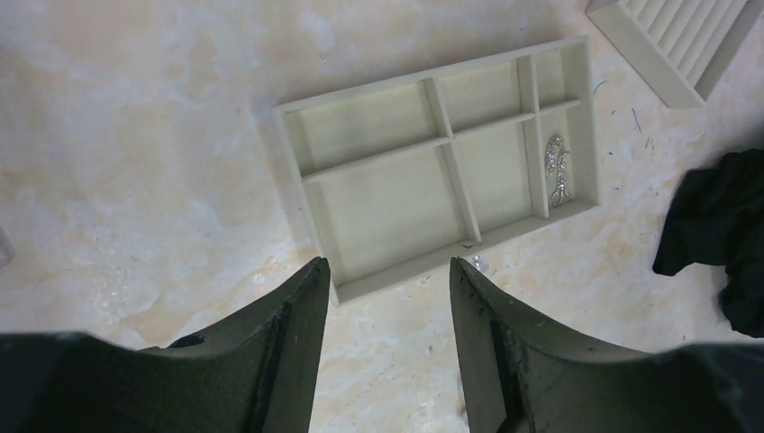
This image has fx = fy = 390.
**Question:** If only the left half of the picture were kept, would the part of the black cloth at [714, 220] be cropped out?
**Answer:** yes

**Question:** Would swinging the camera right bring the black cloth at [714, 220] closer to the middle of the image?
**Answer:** yes

